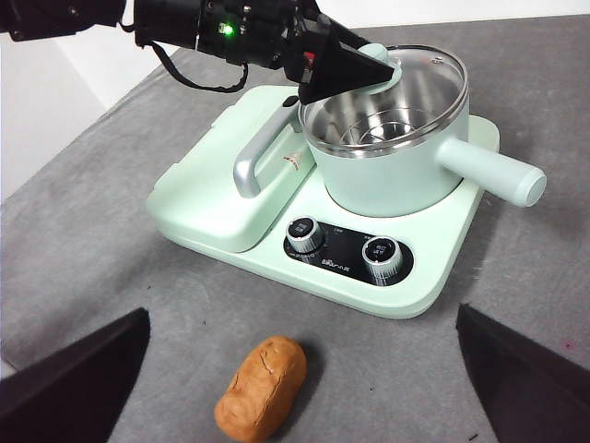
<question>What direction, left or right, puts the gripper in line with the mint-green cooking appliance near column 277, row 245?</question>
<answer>Left, no doubt.</answer>
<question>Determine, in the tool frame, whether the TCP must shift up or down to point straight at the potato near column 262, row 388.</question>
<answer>Move down.</answer>
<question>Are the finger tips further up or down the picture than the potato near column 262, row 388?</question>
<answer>The finger tips are further up in the picture.</answer>
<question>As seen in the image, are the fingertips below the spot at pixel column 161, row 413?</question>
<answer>No.</answer>
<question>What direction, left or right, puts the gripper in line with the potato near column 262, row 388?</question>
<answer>Left, no doubt.</answer>
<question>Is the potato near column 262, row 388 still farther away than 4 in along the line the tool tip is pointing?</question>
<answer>yes</answer>
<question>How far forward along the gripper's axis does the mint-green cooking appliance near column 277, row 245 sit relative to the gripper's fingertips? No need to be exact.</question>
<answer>About 29 cm.</answer>
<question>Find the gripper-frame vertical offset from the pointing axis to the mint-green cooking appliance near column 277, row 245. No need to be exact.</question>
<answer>Go 11 cm down.</answer>
